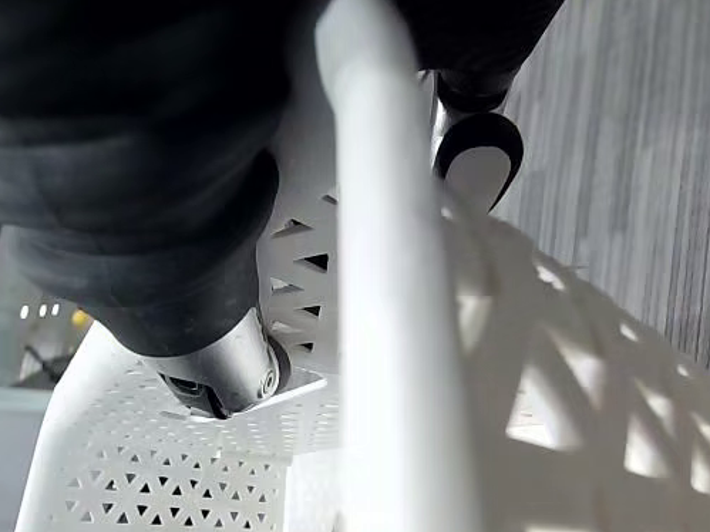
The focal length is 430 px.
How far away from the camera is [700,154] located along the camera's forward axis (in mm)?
719

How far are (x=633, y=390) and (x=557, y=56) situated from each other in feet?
3.632

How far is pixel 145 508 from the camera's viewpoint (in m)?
0.219

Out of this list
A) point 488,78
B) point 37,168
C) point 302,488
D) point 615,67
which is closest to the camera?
point 37,168

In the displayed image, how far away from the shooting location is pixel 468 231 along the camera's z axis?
0.210 feet

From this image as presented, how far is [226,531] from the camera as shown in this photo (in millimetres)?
246

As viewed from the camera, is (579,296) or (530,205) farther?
(530,205)

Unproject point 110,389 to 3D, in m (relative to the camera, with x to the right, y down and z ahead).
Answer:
(-0.106, 0.053, 0.174)

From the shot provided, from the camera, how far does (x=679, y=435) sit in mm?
72

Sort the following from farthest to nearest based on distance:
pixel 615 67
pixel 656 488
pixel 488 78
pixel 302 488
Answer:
pixel 615 67, pixel 302 488, pixel 488 78, pixel 656 488

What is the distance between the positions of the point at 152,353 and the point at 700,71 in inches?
36.68

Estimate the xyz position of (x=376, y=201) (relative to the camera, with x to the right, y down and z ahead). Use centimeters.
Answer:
(0.2, -0.7, 4.6)

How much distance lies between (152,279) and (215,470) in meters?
0.225

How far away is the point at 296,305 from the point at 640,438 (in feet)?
0.230

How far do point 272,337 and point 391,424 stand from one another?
0.071 m

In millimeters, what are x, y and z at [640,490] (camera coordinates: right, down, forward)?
(40, 32, 63)

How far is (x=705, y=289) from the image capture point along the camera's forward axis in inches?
26.75

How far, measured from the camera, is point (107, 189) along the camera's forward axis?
0.047m

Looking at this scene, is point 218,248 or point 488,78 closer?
point 218,248

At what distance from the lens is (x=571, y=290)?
75 millimetres

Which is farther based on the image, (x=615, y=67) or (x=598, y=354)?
(x=615, y=67)

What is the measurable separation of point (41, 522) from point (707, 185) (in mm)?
882

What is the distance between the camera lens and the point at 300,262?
0.093m
